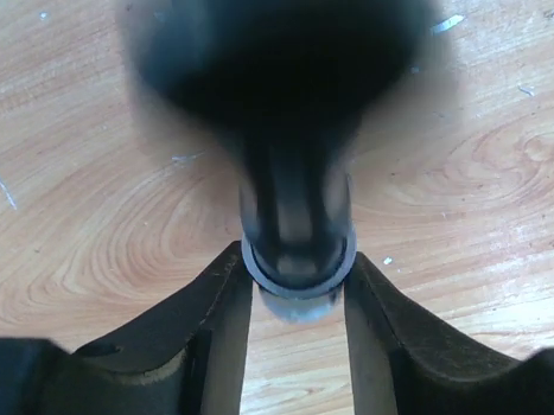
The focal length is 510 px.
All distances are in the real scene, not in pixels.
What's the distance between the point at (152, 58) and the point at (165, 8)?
about 13 millimeters
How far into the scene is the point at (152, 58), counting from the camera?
about 131 millimeters
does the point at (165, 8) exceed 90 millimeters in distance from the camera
yep
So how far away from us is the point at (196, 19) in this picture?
about 125 millimeters
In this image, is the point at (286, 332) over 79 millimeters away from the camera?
yep
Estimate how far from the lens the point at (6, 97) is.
about 137 millimeters
